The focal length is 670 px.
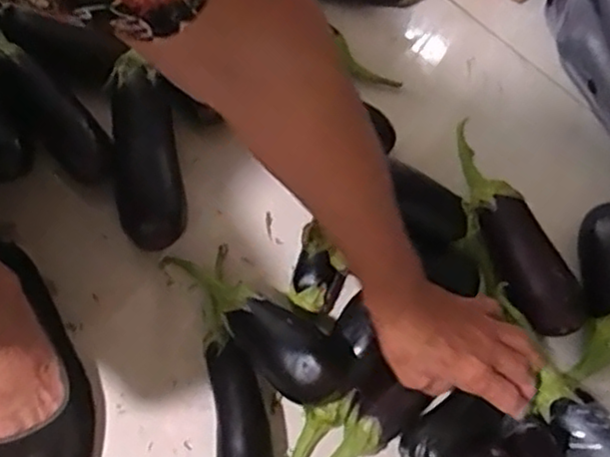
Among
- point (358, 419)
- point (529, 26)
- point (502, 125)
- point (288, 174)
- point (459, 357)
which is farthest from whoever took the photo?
point (529, 26)

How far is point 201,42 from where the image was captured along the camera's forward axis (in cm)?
33.1

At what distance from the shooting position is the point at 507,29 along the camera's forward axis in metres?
0.79

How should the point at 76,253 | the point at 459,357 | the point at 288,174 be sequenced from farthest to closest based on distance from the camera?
1. the point at 76,253
2. the point at 459,357
3. the point at 288,174

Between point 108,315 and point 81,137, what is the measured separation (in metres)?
0.17

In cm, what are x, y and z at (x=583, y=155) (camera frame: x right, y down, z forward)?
(29.1, -7.7, 71.3)

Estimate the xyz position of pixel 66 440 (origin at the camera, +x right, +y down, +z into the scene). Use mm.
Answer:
(-199, 177, 545)

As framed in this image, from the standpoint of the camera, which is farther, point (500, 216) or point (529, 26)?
point (529, 26)

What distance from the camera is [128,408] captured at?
586mm

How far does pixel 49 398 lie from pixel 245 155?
293 millimetres

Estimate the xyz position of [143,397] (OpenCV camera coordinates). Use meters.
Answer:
(-0.145, 0.152, 0.591)

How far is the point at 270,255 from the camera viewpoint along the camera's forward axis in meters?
0.66

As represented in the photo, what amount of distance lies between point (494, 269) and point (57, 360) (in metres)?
0.41

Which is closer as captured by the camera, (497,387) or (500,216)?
(497,387)

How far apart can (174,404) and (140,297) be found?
105mm

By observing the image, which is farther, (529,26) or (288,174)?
(529,26)

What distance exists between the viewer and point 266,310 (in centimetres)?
55.0

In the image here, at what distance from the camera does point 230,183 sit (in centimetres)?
67.5

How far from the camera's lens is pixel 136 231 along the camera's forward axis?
615 mm

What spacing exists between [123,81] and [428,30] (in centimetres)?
36.4

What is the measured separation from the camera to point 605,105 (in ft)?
2.18

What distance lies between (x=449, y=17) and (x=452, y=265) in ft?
1.05

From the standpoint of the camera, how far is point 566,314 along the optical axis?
0.61 meters
